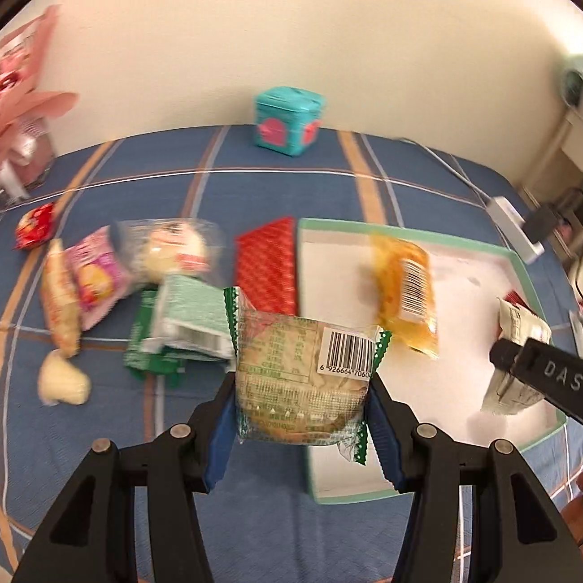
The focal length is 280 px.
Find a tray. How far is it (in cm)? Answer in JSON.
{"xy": [444, 391], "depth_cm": 21.0}
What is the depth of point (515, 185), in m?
0.488
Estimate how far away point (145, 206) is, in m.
0.270
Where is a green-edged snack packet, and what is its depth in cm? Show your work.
Position in the image: (305, 373)
Edges: (280, 442), (307, 319)
Span in the image = sqrt((307 - 280)**2 + (442 - 319)**2) = 126 px
Physical span ~ 4.8 cm
Depth = focal length * physical span / span in the image = 280 * 4.8 / 126 = 10.7 cm
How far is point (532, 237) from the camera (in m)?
0.299
